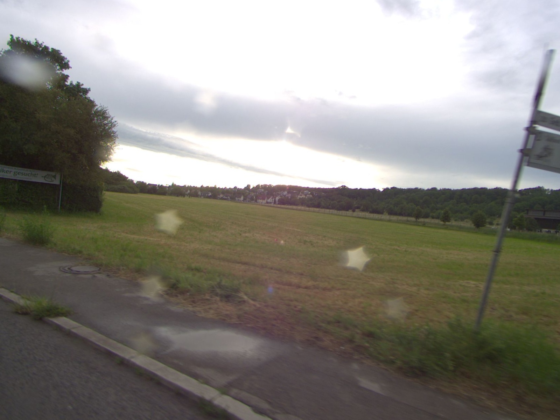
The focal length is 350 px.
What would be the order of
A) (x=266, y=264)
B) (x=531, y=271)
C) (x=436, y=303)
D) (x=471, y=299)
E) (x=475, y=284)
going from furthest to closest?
1. (x=531, y=271)
2. (x=475, y=284)
3. (x=266, y=264)
4. (x=471, y=299)
5. (x=436, y=303)

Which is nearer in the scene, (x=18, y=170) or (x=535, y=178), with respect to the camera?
(x=535, y=178)

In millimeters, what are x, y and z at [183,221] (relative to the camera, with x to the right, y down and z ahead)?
(-7908, 932, 28284)

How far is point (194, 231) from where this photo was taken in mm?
20148

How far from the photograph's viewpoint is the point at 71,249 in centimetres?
766

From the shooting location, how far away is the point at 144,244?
34.6 feet

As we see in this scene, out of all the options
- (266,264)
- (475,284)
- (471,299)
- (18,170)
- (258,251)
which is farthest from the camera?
(18,170)

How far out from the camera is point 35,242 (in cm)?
802

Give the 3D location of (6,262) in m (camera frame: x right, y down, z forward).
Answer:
(-5.10, 0.94, 6.36)

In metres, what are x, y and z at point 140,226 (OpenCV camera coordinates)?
(-8.15, 0.92, 20.10)

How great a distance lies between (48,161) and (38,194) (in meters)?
2.31

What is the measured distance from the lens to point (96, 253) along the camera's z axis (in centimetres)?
736

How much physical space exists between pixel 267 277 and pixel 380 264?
5436mm

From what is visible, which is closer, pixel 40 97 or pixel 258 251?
pixel 258 251

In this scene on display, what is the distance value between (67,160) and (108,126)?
3.24m

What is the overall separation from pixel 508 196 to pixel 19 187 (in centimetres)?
2340

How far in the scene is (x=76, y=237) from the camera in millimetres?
10337

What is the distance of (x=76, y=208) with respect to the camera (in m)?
22.2

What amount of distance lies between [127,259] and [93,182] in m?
19.0

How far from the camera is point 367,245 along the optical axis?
2331 cm

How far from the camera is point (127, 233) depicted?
15.1 meters

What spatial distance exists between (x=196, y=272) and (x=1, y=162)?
18.2 m

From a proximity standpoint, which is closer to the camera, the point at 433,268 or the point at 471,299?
the point at 471,299
